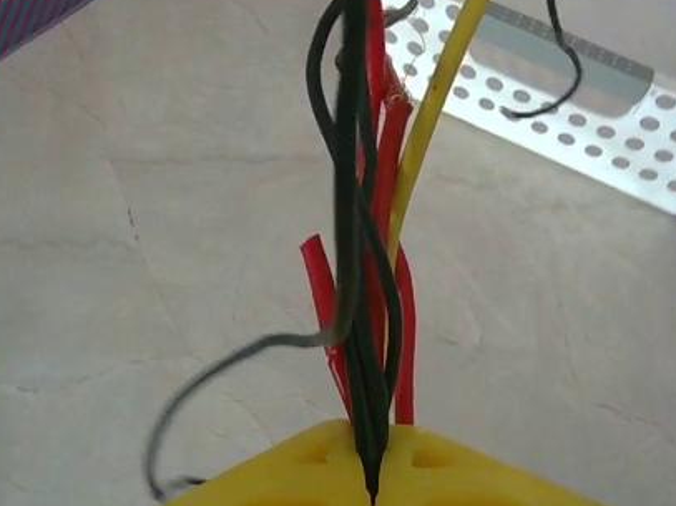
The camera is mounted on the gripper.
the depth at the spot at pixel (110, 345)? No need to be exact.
0.27 metres

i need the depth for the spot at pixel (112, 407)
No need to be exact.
0.26 metres

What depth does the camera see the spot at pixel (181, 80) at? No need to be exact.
0.35 metres

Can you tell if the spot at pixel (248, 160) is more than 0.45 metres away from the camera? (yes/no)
no

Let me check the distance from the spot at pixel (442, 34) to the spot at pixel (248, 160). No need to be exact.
0.11 metres

